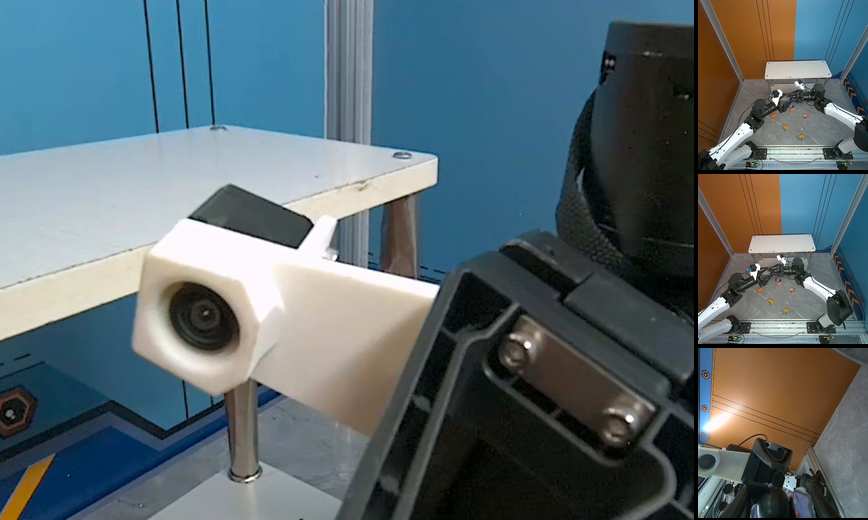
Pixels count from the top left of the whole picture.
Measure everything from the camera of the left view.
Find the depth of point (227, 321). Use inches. Its depth is about 7in.
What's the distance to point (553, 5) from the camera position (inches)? 28in from the camera.
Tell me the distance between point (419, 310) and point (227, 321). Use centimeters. They're about 5cm apart.
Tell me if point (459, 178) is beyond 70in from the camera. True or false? false
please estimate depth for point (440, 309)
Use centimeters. It's 12cm away.
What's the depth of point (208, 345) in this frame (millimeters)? It's roughly 171mm from the lens.
